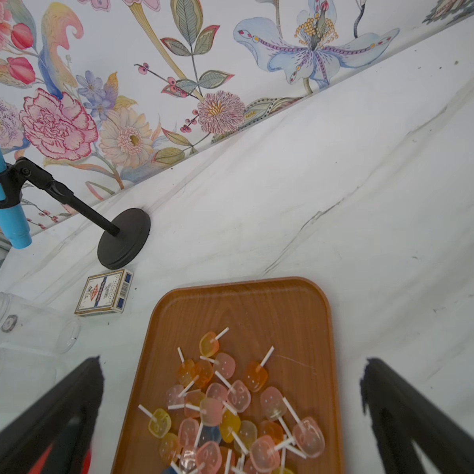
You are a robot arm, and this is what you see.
fingers to the tray @ [277, 311] how far Answer: 189 mm
